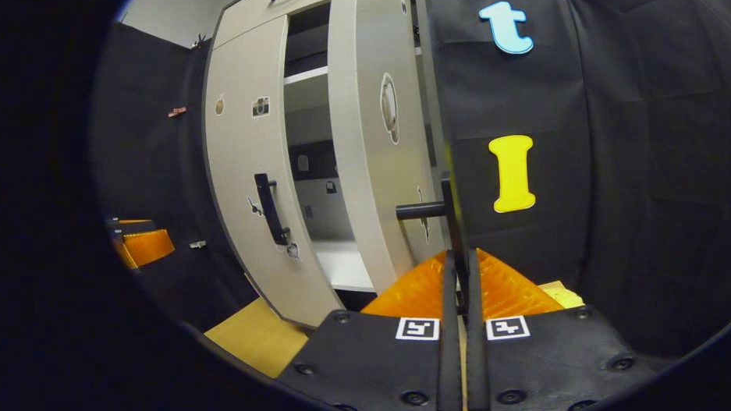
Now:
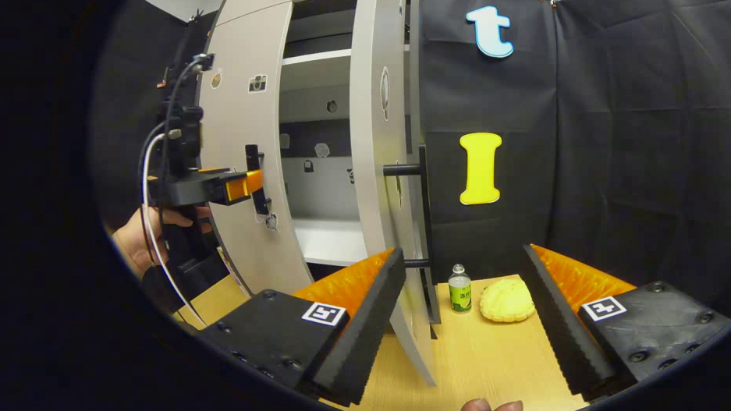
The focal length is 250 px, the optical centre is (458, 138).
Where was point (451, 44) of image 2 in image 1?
[467, 45]
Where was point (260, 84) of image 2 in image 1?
[264, 107]
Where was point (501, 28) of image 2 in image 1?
[517, 23]
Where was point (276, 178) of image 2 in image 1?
[291, 206]
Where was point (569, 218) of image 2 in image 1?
[609, 219]
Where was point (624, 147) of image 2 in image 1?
[661, 138]
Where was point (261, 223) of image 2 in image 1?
[283, 252]
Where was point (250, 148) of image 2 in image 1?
[259, 177]
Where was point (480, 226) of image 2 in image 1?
[518, 234]
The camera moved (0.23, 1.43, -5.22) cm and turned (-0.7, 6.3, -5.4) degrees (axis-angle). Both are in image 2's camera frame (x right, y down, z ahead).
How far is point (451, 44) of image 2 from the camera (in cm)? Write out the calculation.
In image 1: (467, 45)
Lens distortion: too large to triangulate
Depth ≈ 87.4 cm
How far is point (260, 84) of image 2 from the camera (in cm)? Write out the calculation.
In image 1: (264, 107)
Lens distortion: too large to triangulate
Depth ≈ 33.2 cm
